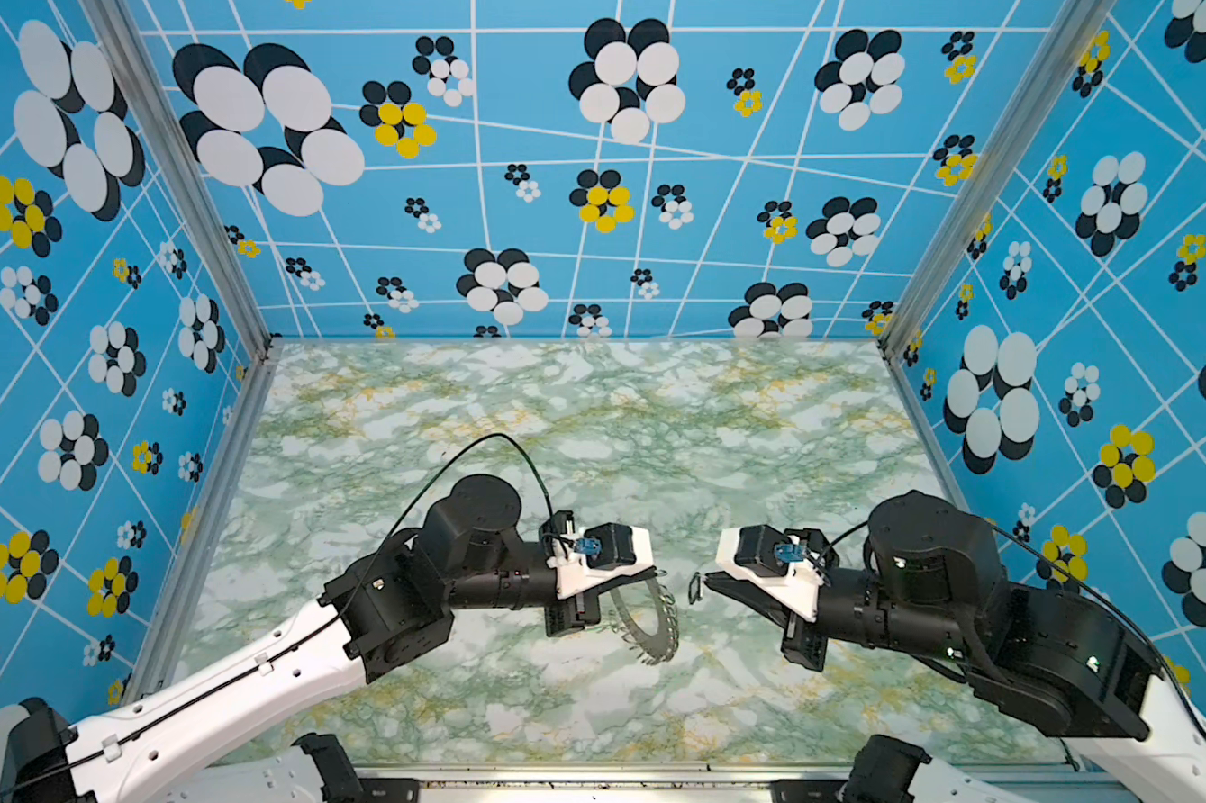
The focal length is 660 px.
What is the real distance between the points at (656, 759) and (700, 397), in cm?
57.6
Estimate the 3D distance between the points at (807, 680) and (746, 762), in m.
0.14
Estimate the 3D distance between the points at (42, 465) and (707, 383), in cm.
95.6
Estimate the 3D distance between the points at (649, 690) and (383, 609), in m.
0.47
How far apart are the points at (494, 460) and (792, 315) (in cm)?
61.7
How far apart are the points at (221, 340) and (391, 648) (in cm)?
83.4
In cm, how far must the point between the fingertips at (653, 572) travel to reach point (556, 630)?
10.9
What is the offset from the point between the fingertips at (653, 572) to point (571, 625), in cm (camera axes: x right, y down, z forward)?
-8.1, 2.5, -7.3
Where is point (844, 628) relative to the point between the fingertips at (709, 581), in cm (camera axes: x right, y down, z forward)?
7.7, 0.9, -10.2
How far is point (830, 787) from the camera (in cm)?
76.0
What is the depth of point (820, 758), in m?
0.79
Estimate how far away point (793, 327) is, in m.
1.24
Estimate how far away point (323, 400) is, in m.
1.14
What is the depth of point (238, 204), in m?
1.04
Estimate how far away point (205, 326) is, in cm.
108.9
